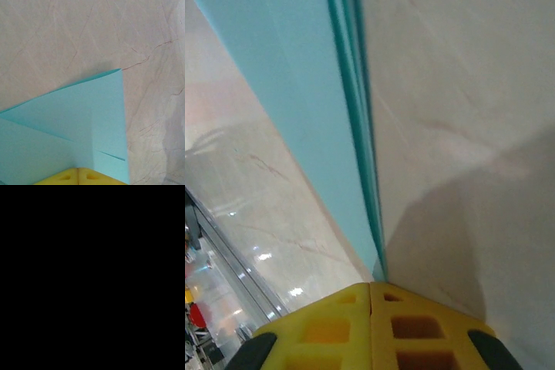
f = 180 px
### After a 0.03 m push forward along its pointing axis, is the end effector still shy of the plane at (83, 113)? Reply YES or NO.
NO

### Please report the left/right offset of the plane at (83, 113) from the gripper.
right by 0.003 m

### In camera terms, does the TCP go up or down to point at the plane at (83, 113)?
up

